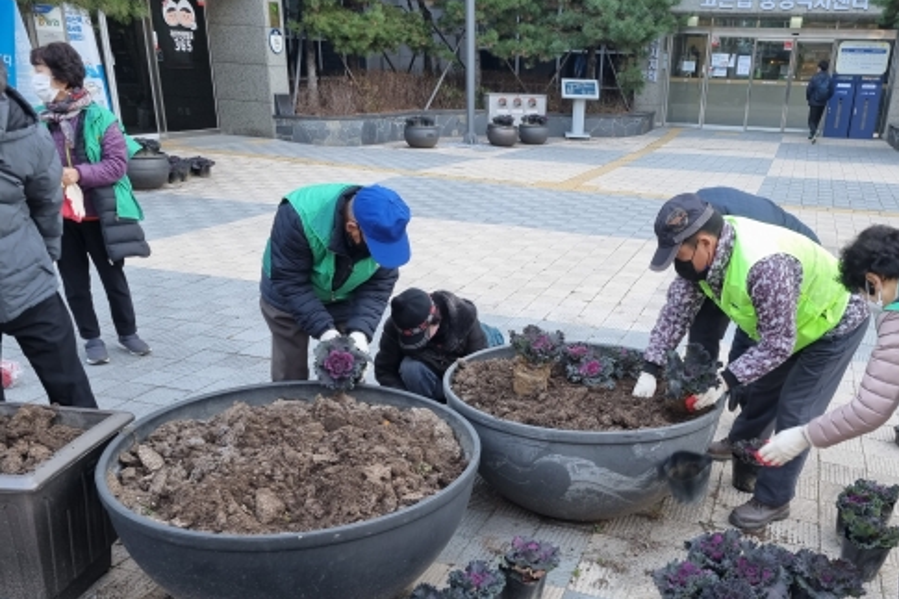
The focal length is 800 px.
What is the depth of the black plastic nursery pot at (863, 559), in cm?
301.4
